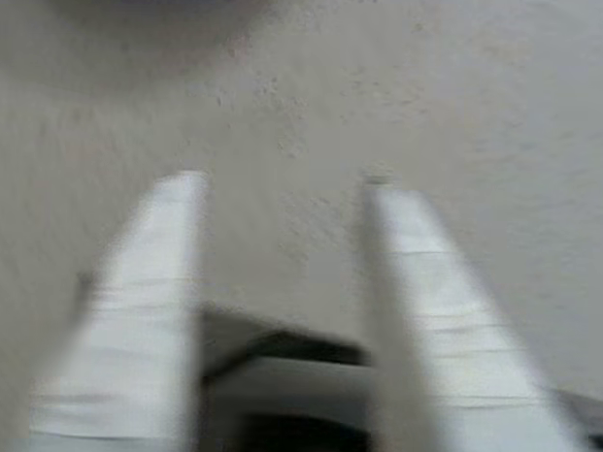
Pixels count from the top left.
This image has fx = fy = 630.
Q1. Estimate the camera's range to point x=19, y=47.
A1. 0.295 m

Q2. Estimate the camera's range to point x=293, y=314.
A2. 0.322 m

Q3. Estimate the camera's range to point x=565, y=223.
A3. 0.323 m

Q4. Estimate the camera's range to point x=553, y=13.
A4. 0.311 m

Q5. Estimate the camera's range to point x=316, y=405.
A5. 0.330 m

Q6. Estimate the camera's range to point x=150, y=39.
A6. 0.302 m

